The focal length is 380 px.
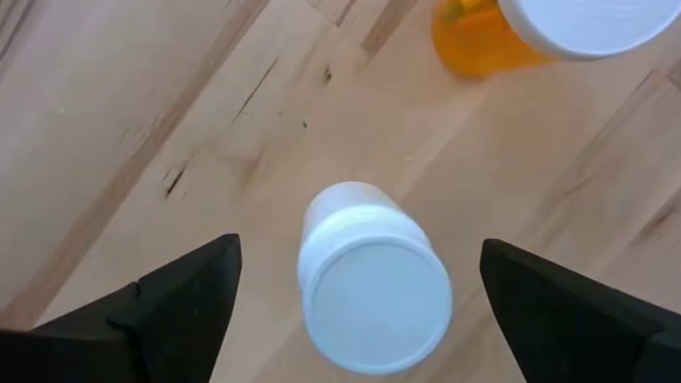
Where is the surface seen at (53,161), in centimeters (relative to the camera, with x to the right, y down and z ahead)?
(-11.1, -1.2, 14.4)

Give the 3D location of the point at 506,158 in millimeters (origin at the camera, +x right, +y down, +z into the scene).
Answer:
(67, -13, 155)

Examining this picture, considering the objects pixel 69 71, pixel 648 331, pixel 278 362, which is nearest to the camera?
pixel 648 331

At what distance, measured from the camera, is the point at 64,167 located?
0.475 ft

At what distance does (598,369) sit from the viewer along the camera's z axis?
2.69 inches

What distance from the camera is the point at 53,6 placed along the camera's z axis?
135 millimetres

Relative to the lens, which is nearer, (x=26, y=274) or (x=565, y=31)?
(x=565, y=31)

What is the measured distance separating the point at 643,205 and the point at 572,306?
0.122m

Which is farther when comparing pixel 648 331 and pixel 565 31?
pixel 565 31

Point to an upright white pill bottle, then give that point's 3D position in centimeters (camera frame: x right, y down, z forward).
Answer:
[374,279], at (0.7, 2.0, 8.5)

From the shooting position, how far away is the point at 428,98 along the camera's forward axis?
0.491 ft

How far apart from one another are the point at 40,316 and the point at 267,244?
3.89 inches

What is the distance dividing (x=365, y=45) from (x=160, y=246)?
113 mm

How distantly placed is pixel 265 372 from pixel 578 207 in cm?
15.0

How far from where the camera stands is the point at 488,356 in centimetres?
16.9

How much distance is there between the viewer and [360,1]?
142 millimetres

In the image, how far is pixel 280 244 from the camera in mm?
155

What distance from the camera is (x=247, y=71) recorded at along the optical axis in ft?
0.472
